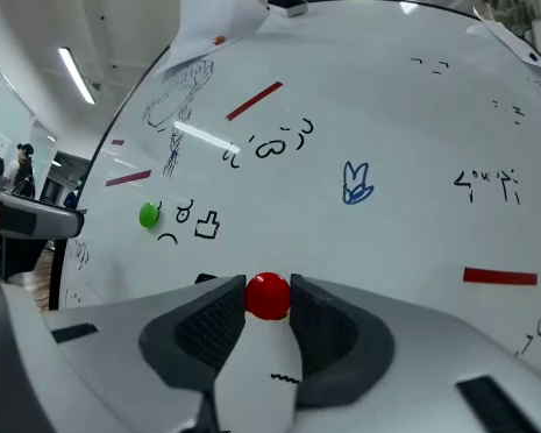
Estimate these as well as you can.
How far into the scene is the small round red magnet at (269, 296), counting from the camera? about 11 centimeters
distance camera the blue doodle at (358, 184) about 13 centimeters
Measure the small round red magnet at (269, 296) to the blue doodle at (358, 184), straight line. about 10 centimeters
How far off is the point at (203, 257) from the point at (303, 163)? about 12 centimeters
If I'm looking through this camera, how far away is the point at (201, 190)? about 17 centimeters
